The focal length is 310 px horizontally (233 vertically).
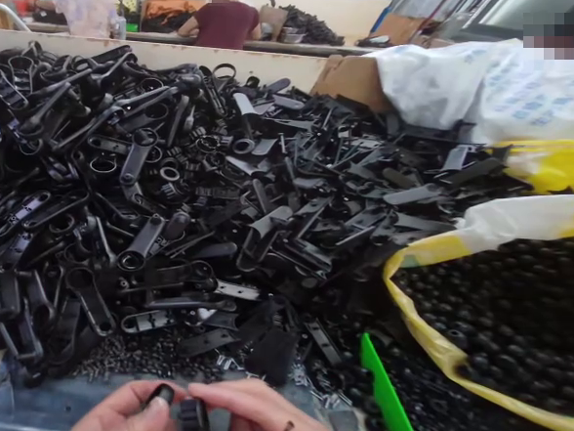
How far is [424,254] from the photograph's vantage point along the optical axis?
1.482 ft

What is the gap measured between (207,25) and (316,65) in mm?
1824

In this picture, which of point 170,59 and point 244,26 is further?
point 244,26

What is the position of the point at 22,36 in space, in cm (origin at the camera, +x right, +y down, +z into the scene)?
(-36.8, -36.7, 33.8)

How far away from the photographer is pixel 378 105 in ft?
2.115

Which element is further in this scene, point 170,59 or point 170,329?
point 170,59

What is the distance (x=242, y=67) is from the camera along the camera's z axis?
0.517 meters

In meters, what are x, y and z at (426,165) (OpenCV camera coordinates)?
(0.186, -0.103, 0.612)

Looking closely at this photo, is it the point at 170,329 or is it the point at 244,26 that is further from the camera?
the point at 244,26

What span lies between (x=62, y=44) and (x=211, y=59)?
0.768 ft

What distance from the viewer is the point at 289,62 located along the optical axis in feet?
1.748

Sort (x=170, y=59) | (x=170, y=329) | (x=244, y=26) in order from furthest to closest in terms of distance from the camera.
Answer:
(x=244, y=26) > (x=170, y=59) > (x=170, y=329)

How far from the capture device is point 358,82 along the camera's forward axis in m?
0.610

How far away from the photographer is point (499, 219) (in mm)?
441

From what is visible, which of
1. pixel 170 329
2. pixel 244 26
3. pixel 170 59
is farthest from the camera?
pixel 244 26

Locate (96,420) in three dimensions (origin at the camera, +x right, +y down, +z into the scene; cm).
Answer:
(-12.6, 19.7, 19.4)

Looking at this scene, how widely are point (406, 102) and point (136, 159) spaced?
0.478m

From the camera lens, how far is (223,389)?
0.217 m

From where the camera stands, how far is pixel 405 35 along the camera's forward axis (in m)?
2.809

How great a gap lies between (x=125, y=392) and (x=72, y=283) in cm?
15.1

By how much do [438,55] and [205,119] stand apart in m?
0.366

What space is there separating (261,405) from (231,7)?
93.99 inches

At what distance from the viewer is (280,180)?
0.451 meters
